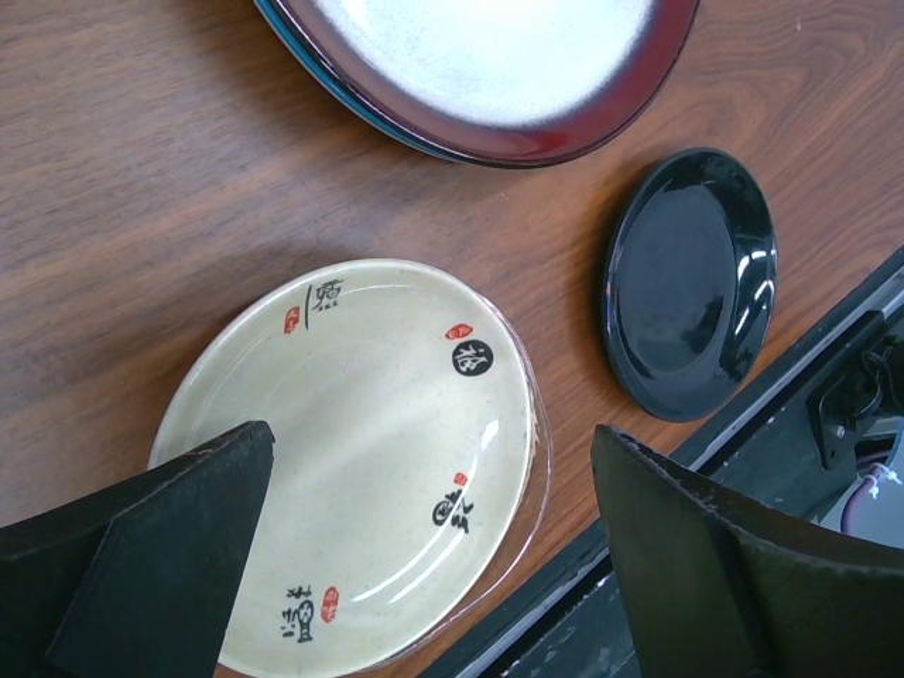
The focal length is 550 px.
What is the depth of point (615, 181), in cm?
28.3
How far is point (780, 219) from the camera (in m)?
0.369
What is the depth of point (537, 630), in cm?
30.2
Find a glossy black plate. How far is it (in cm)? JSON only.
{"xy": [691, 281], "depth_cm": 32.0}
